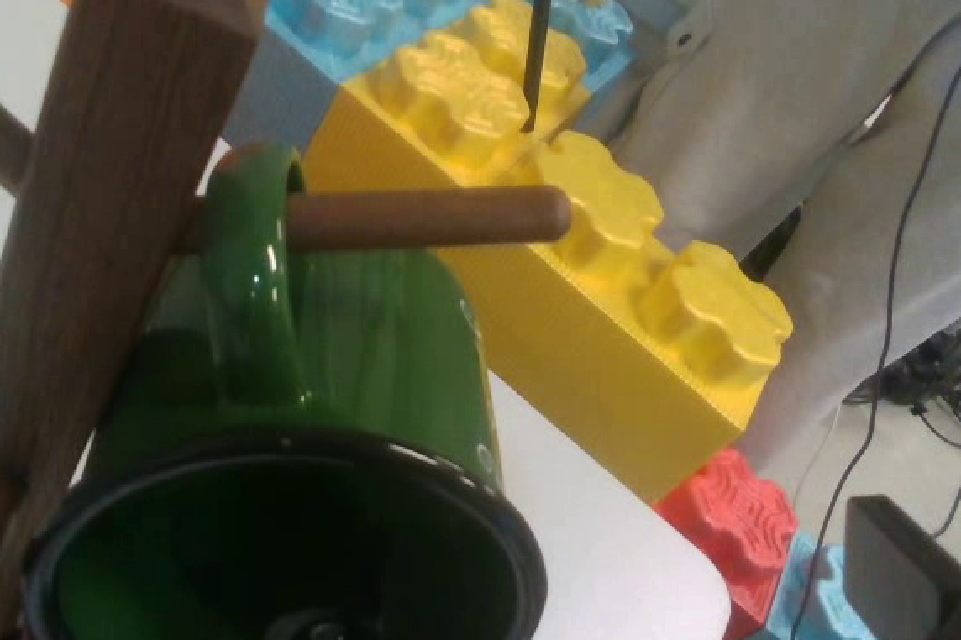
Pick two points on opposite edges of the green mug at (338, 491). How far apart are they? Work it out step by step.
Actual size ≈ 8.4 cm
Edges: (118, 385), (543, 590)
Apparent size = √((543 − 118)² + (590 − 385)²) = 472 px
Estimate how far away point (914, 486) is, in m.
1.772
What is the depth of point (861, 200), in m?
0.875
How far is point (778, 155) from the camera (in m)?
0.896
